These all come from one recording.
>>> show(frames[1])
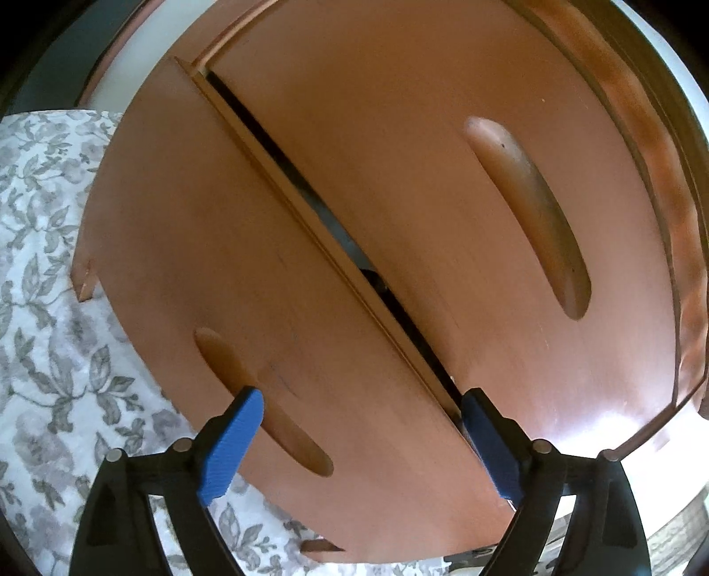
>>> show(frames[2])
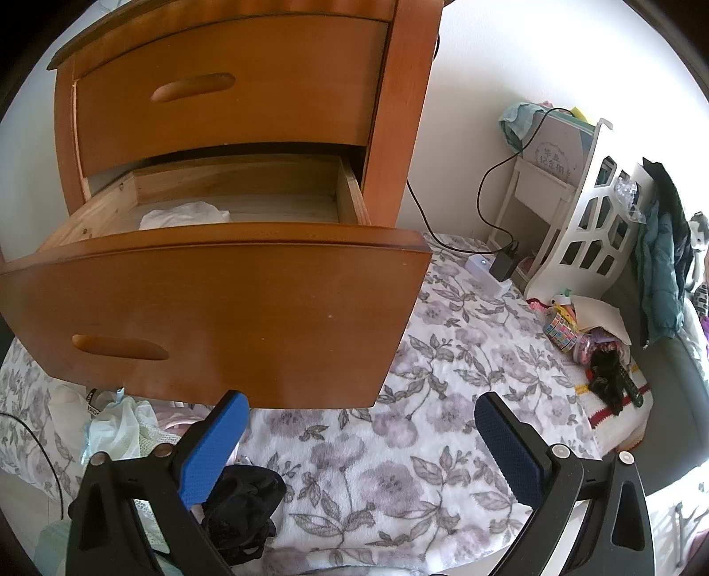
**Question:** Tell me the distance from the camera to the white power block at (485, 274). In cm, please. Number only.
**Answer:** 55.0

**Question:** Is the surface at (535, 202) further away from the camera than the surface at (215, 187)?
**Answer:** yes

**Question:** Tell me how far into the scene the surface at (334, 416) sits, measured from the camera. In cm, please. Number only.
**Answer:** 31.4

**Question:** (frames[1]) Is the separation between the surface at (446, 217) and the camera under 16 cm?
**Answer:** yes

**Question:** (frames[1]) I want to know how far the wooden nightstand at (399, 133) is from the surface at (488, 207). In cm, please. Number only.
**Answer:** 4.6

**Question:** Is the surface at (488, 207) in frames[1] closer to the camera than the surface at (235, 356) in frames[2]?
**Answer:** yes

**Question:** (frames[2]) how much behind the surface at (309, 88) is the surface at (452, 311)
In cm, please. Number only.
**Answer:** 29.3

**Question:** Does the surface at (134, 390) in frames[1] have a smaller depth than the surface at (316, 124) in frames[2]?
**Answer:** yes

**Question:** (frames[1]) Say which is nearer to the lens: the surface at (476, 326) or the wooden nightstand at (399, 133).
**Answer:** wooden nightstand at (399, 133)

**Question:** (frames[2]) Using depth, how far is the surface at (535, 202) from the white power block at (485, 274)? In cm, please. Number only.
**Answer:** 26.1

